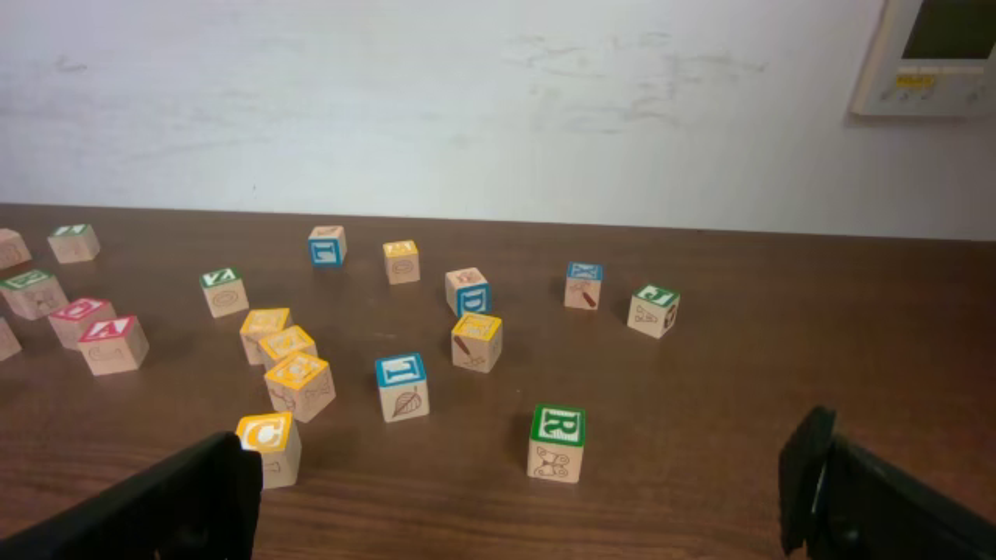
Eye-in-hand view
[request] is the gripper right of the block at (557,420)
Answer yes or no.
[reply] No.
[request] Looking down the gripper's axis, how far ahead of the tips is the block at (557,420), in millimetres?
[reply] About 162 mm.
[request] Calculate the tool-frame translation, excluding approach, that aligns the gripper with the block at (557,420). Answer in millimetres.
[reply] Right: 36 mm, down: 127 mm.
